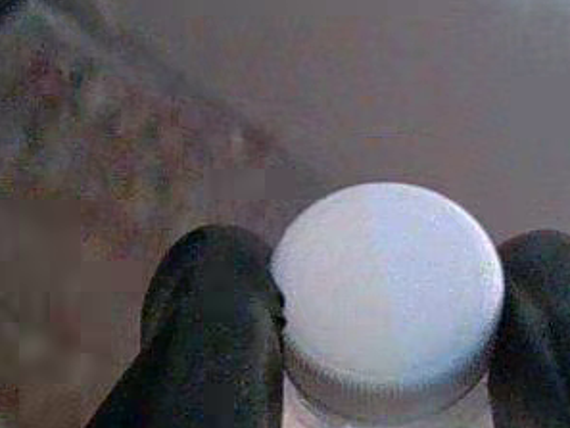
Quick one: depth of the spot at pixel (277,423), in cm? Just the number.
7.9
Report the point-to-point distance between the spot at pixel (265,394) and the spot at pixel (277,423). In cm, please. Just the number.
1.0
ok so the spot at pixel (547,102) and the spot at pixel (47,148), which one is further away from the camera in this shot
spot at pixel (47,148)
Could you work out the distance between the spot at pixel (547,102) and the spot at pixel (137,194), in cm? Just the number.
47.3
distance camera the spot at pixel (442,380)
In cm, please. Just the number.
8.4
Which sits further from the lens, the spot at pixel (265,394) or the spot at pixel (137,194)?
spot at pixel (137,194)
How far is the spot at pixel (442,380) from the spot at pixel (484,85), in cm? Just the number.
38.1
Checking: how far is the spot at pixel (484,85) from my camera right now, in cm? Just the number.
44.0
